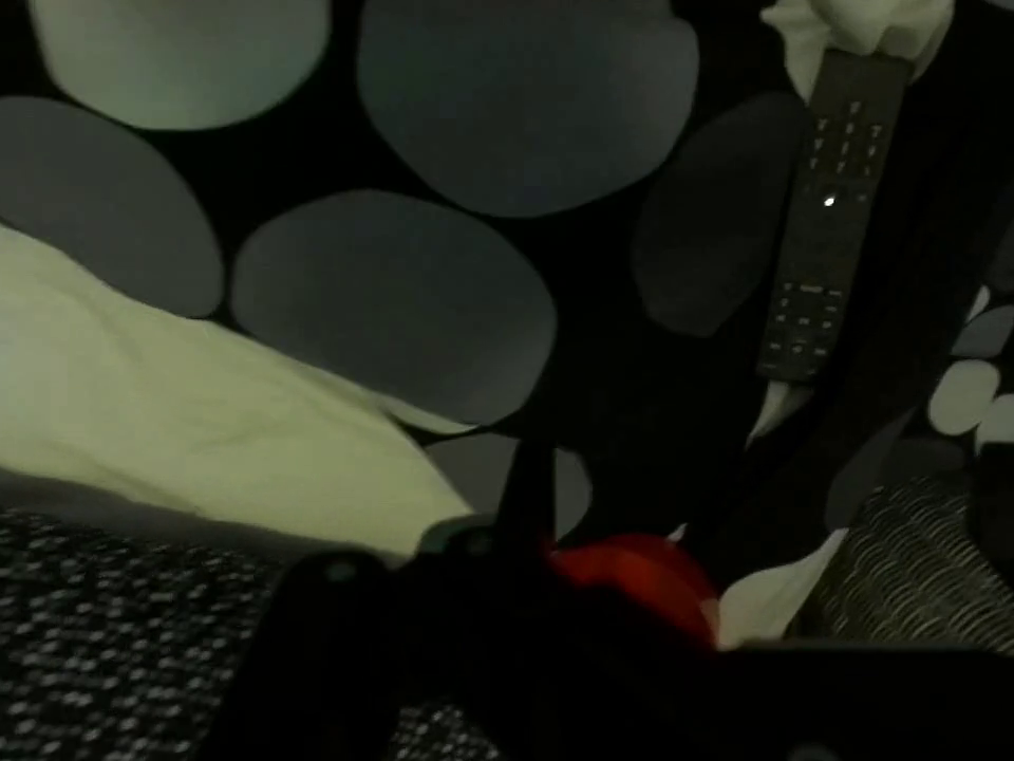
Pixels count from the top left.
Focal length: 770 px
1. How long is the black remote control, measured along its longest visible side? Measure in millimetres.
157
2. I want to know how far the black remote control is from the camera. Measure in millimetres.
346
